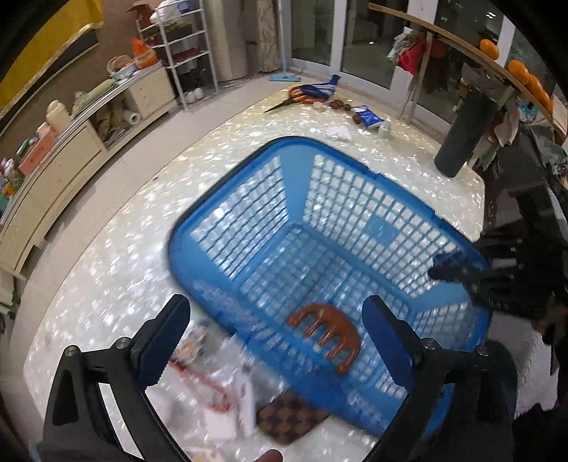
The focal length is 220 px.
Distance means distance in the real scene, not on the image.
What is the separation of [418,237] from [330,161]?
0.384 ft

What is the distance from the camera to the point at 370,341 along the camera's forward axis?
229mm

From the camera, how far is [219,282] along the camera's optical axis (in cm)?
22.2

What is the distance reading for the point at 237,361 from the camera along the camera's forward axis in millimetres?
234

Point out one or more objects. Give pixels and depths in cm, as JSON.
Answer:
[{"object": "brown massage comb", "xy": [328, 332], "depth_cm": 23.4}, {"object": "blue basket", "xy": [227, 210], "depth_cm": 19.1}]

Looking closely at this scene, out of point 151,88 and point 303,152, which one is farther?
point 151,88

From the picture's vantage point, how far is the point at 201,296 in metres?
0.136

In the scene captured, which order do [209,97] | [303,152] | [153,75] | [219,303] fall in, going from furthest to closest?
[209,97] → [153,75] → [303,152] → [219,303]

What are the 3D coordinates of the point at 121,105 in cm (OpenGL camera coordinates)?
(-116.2, 95.7, -106.1)

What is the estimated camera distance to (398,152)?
15.62 inches

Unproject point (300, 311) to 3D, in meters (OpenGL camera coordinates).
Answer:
(0.024, -0.089, -0.248)

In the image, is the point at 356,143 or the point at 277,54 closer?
the point at 356,143

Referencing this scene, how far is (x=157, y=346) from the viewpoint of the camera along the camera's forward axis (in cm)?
6.9

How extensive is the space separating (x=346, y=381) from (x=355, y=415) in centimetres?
12.7

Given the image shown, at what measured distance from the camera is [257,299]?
0.258 metres

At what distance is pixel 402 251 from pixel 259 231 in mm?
166

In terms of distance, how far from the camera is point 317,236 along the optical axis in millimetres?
291

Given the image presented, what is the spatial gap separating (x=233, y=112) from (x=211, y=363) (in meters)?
1.420
